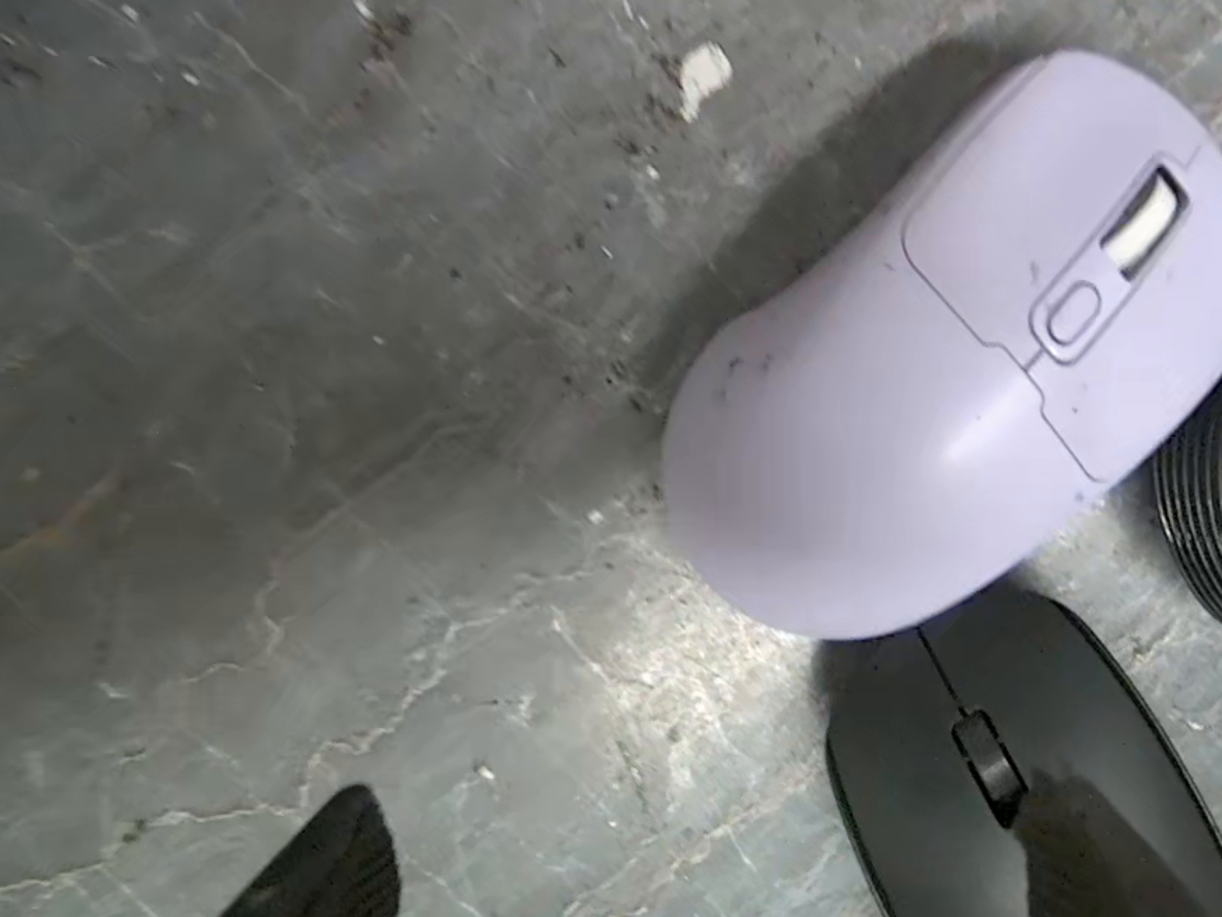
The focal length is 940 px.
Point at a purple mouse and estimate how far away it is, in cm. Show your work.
Pixel: (981, 361)
Opposite edges: (717, 590), (1213, 142)
Span in pixels = √((1213 − 717)² + (590 − 142)²) = 668 px
Real span ≈ 10.6 cm
Distance = focal length × real span ÷ span in pixels = 940 × 10.6 ÷ 668 = 14.9 cm
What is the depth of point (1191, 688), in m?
0.18
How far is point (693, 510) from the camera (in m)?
0.16
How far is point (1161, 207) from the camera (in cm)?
14.6
